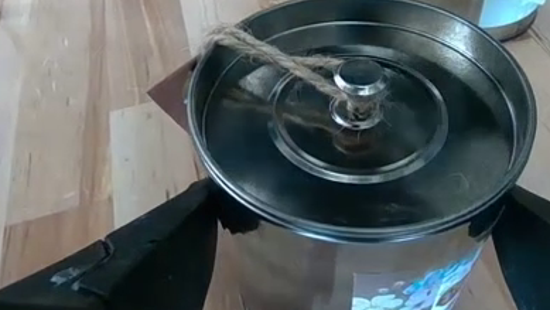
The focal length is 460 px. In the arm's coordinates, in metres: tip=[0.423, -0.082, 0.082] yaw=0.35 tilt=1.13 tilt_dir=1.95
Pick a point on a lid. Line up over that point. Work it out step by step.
Lid: pixel (371, 166)
Spot straight below the gripper: (357, 214)
Error right in the picture ≈ 0.003 m
Error up in the picture ≈ -0.001 m
Picture right, in the arm's axes = (cos(yaw), sin(yaw)) = (cos(0.35), sin(0.35)) = (0.939, 0.343)
Picture up, in the arm's axes = (-sin(yaw), cos(yaw)) = (-0.343, 0.939)
Move = error right · picture right + error up · picture up = 0.003 · (0.939, 0.343) + (-0.001) · (-0.343, 0.939) = (0.003, 0.000) m
Goal = tip + move = (0.423, -0.082) + (0.003, 0.000) = (0.426, -0.082) m
Distance to move = √(0.003² + 0.000²) = 0.003 m
Lined up already (within 0.02 m)? 0.003 < 0.02, so yes
